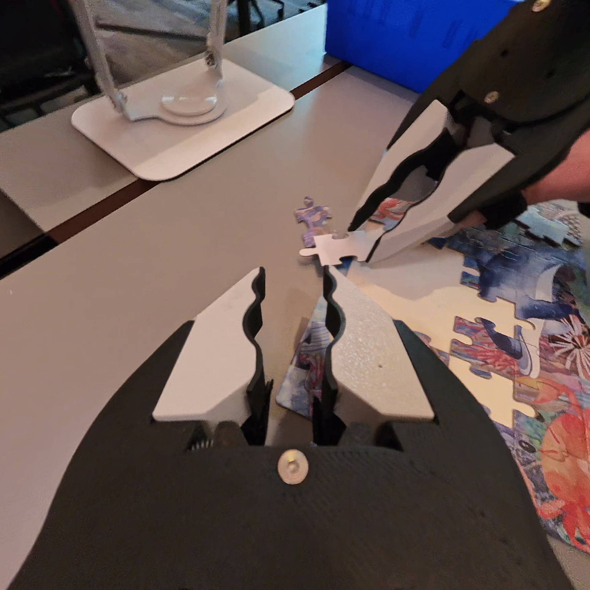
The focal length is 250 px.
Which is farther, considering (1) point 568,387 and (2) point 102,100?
(2) point 102,100

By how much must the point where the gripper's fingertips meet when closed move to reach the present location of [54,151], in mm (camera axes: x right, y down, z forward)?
(-248, -132, 103)

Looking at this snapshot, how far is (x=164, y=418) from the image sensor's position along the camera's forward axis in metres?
0.062

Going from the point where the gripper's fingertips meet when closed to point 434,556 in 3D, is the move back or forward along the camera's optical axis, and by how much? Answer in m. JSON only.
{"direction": "back", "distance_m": 0.113}

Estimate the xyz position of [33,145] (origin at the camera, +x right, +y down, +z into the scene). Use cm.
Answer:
(-27.2, -15.6, 25.7)

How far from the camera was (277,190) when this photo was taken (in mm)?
252

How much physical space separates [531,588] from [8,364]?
0.259m

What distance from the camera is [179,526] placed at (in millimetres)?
42

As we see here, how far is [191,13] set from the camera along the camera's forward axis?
86.99 inches

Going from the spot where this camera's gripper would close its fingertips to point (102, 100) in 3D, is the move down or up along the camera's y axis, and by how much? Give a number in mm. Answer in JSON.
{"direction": "up", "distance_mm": 214}

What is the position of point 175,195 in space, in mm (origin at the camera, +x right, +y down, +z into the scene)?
(-116, -96, 240)

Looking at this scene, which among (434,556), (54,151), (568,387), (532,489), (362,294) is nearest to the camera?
(434,556)

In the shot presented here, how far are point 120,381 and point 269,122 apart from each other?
1.028 feet

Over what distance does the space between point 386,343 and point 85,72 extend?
1.415 metres

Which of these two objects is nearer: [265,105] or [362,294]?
[362,294]

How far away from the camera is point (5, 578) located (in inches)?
4.78

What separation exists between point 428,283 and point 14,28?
134.3 cm

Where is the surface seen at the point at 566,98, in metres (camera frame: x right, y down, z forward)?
(0.126, -0.091, 0.115)

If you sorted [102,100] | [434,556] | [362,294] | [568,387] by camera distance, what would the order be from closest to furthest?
[434,556], [362,294], [568,387], [102,100]

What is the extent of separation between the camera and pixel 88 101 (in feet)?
0.961

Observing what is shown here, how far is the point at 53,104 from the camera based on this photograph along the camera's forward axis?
1.471 metres

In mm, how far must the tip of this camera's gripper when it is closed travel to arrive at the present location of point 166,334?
108

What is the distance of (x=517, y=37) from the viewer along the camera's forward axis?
131 mm

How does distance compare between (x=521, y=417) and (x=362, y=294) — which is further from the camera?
(x=521, y=417)

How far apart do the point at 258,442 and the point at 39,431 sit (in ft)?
0.431

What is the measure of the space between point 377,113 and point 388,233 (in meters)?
0.248

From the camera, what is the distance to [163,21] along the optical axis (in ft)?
6.902
